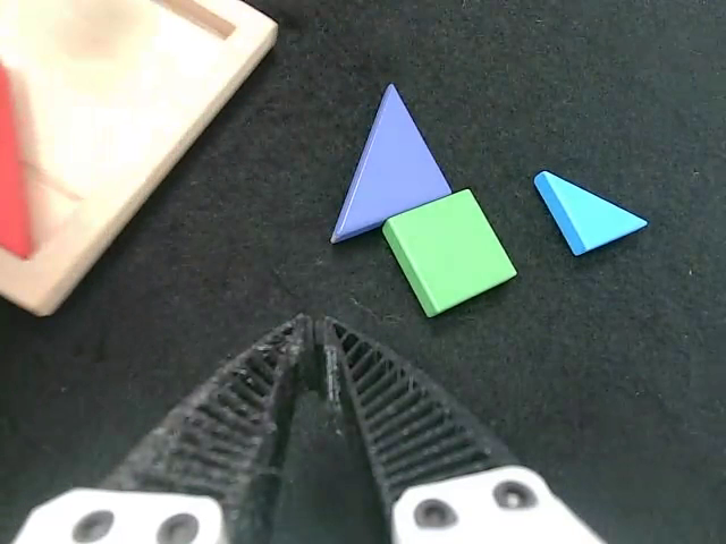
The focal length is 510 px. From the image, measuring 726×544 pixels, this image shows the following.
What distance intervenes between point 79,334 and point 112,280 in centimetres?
1.7

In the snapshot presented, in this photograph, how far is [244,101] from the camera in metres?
0.181

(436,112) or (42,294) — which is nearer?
(42,294)

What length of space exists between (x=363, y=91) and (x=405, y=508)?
0.157 meters

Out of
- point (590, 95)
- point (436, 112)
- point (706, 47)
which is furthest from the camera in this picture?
point (706, 47)

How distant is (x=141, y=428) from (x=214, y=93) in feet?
0.358

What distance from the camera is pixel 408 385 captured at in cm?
10.7

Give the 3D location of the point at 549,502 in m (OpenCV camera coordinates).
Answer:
(0.029, 0.036, 0.077)

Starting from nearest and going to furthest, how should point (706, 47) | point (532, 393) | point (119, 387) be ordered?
point (119, 387) < point (532, 393) < point (706, 47)

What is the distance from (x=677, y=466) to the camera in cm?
18.0

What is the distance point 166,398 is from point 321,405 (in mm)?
44

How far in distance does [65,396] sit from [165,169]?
0.072 metres

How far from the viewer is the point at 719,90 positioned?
250mm

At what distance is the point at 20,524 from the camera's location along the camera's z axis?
128mm

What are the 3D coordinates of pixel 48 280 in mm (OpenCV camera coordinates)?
(-86, 5, 144)

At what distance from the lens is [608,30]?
24.2 centimetres

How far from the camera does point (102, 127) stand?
6.39 inches

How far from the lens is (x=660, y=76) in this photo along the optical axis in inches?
9.52

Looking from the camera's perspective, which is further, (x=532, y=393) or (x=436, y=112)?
(x=436, y=112)

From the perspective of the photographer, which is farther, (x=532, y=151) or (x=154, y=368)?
(x=532, y=151)

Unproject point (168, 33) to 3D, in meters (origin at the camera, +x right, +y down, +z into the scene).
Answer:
(-0.065, -0.080, 0.180)

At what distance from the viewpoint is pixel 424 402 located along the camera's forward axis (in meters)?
0.101

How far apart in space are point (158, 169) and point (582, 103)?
0.175m
